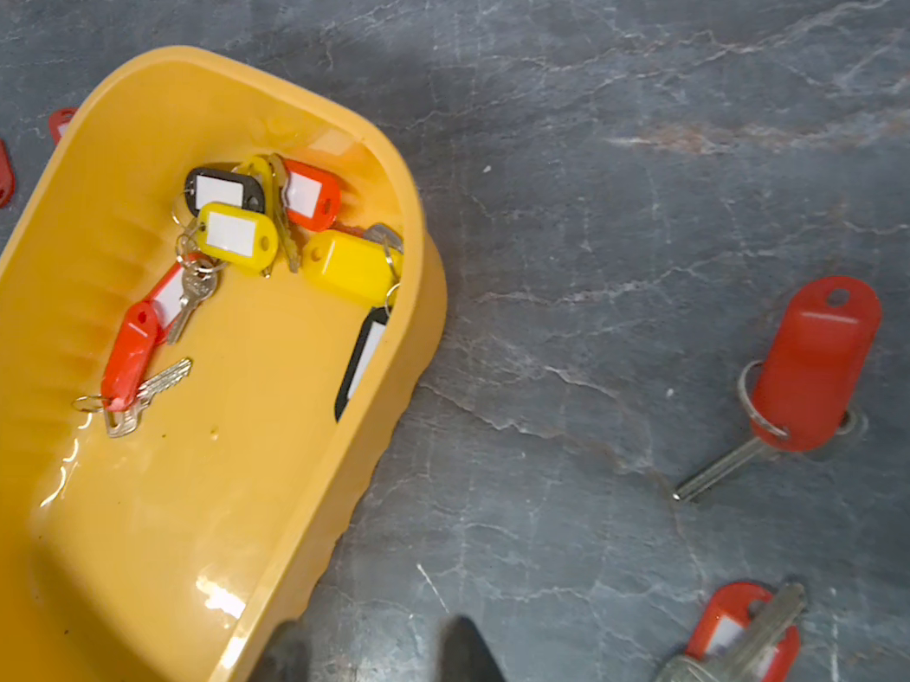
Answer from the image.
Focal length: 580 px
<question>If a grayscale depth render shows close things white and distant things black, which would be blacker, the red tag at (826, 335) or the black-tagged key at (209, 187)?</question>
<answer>the black-tagged key</answer>
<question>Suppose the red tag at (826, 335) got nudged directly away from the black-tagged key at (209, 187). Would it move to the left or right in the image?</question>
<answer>right</answer>
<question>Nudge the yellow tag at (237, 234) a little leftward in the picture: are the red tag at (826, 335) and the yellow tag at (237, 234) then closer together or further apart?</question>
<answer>further apart</answer>
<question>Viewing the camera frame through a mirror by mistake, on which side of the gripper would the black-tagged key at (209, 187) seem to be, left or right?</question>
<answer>right</answer>
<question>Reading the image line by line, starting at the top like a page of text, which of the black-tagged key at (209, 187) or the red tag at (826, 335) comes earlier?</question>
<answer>the black-tagged key</answer>
